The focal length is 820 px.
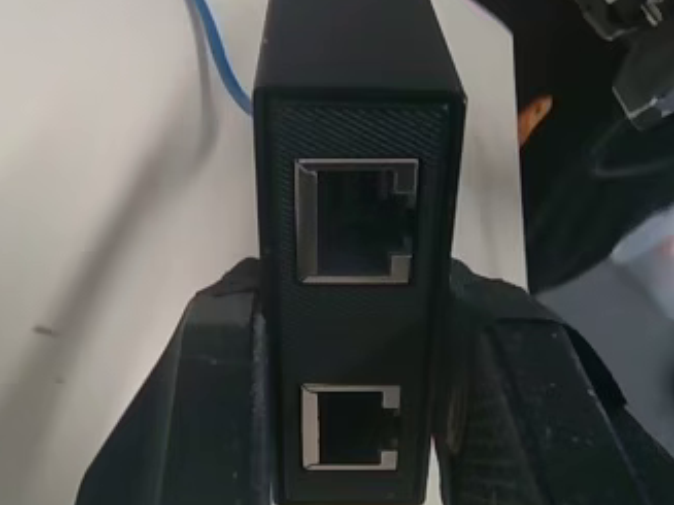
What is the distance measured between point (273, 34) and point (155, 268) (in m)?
0.182

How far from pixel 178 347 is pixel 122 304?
0.563 ft

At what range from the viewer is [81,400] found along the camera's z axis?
0.209 m

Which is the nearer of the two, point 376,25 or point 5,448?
point 376,25

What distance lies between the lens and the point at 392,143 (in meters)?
0.077

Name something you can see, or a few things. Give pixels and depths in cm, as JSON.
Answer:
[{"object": "small black box", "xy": [355, 258], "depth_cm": 8.2}]

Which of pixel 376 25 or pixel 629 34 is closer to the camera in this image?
pixel 376 25

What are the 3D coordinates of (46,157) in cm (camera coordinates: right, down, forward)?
(-9.3, -3.0, 25.4)

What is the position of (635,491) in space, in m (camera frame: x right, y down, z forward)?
(0.022, 0.018, 0.063)

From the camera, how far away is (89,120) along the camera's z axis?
0.915 feet

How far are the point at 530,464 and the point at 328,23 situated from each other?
51mm

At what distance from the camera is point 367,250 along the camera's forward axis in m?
0.081

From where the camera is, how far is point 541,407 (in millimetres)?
68

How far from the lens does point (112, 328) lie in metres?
0.231

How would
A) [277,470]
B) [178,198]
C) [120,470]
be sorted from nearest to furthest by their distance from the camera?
[120,470], [277,470], [178,198]

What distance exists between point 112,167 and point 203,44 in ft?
0.364

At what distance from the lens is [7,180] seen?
0.782ft

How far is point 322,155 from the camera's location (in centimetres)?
7.7
